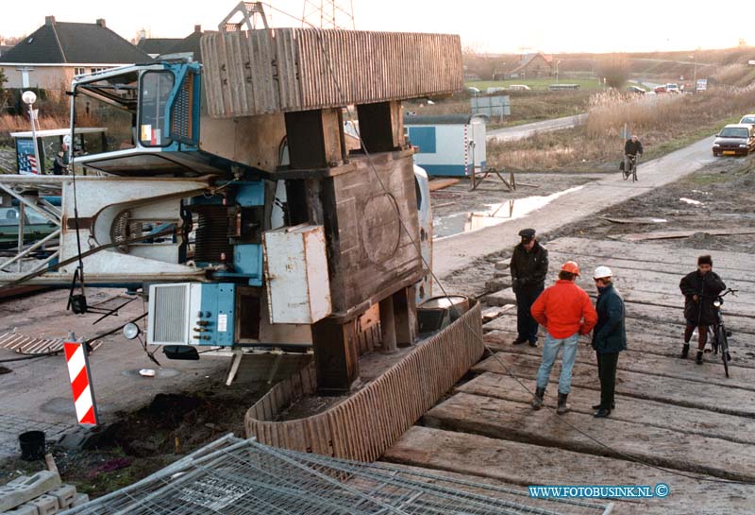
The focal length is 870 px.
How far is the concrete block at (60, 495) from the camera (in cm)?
593.0
